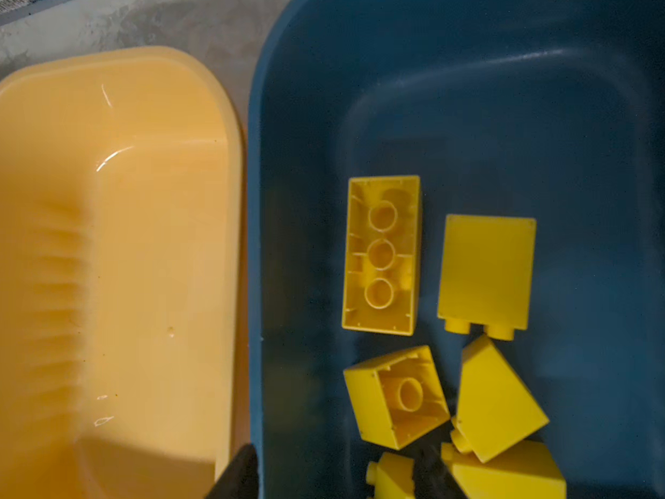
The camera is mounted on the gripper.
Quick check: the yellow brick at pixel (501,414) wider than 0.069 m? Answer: No.
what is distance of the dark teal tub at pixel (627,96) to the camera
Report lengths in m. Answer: About 0.149 m from the camera.
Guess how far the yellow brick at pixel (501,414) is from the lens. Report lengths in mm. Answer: Depth: 134 mm.
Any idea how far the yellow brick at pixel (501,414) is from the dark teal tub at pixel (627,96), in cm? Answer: They're about 13.2 cm apart.
